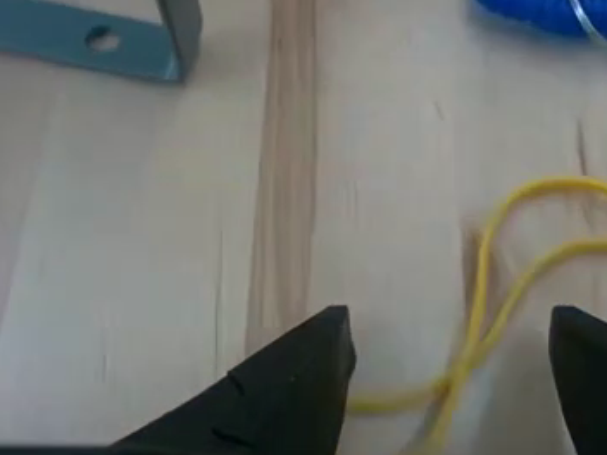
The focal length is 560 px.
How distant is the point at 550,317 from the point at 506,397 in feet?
0.060

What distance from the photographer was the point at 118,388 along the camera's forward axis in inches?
3.91

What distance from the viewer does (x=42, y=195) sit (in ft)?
0.365

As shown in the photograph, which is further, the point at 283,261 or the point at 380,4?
the point at 380,4

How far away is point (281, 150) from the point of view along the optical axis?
115 mm

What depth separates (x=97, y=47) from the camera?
122mm

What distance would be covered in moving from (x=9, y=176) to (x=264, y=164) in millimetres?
46

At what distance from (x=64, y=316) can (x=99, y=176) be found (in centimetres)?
2.6

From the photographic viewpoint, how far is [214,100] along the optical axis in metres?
0.118

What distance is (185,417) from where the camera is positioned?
66mm

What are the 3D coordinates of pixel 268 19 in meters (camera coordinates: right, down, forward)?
(-0.007, -0.046, 0.126)

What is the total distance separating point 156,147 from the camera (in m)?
0.115

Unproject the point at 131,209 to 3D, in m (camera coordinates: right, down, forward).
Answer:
(-0.031, -0.003, 0.110)

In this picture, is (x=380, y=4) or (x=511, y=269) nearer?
(x=511, y=269)

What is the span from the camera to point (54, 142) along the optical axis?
115 mm

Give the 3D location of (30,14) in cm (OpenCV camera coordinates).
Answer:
(-5.4, -4.3, 12.3)

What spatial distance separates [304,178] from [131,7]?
5.4 centimetres

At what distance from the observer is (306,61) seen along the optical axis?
0.122 m

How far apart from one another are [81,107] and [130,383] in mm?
55
